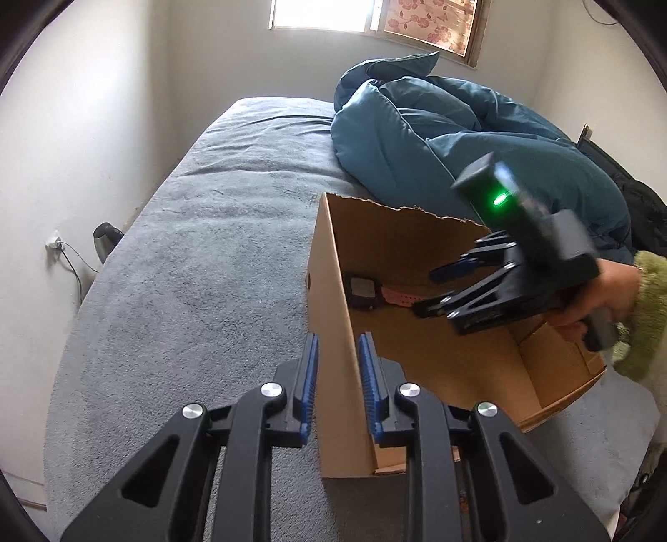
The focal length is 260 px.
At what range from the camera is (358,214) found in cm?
23.8

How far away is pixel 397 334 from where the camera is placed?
0.862 ft

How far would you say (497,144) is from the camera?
34.3 cm

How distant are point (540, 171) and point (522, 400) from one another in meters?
0.392

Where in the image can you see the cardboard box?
(333,333)

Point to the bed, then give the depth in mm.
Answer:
(187, 249), 289 mm

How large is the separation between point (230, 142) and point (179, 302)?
469 mm

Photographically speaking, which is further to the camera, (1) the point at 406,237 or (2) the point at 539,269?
(1) the point at 406,237

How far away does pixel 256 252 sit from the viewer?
0.996 ft

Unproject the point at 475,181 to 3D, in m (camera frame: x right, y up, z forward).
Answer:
(0.087, 0.060, 0.132)

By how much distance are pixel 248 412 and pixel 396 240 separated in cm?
23.4

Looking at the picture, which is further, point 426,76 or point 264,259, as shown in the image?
point 426,76

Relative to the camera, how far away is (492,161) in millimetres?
123

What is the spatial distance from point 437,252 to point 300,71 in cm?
159.2

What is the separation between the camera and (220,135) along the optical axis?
54.7 cm

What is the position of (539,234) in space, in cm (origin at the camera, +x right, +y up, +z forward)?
(12.9, 2.8, 12.0)

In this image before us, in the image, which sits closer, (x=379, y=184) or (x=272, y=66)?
(x=379, y=184)

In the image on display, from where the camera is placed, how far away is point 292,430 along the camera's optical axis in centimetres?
6.6

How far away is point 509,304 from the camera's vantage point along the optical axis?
0.141 metres
